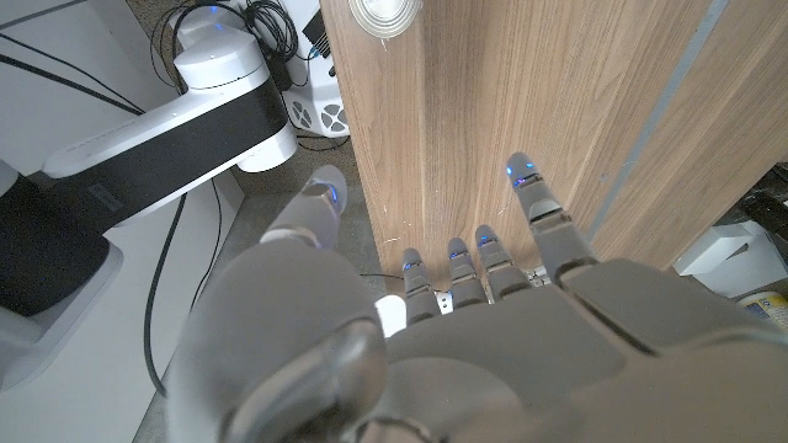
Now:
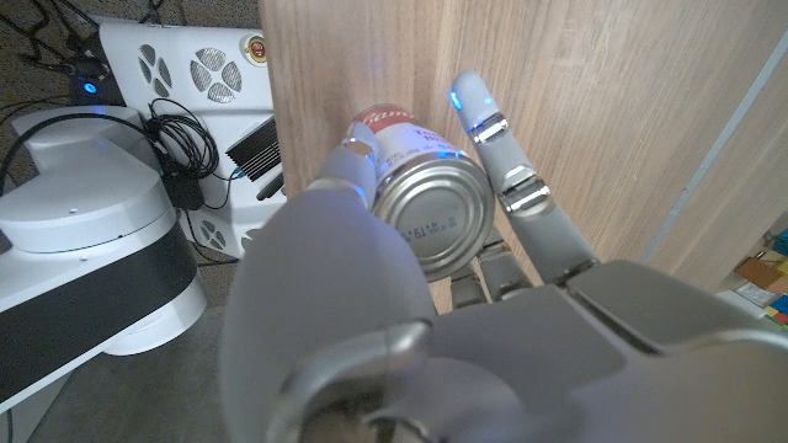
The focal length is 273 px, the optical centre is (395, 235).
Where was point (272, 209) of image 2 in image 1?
[342, 86]
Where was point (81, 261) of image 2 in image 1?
[221, 94]
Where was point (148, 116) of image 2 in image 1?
[245, 6]
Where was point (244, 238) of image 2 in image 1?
[323, 113]
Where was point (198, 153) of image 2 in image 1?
[283, 35]
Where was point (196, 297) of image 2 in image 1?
[289, 137]
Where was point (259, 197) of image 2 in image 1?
[330, 73]
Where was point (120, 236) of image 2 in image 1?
[238, 78]
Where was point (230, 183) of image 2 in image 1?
[309, 63]
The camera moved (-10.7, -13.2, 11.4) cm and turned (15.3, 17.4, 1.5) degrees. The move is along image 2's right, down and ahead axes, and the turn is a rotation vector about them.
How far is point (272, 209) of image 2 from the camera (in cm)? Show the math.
Match in image 1: (342, 86)
Lens distortion: small, but non-square pixels can throw off triangulation
Depth by eye ≈ 75.4 cm
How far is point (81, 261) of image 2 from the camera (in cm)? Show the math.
Match in image 1: (221, 94)
Lens distortion: small, but non-square pixels can throw off triangulation
Depth by eye ≈ 31.6 cm
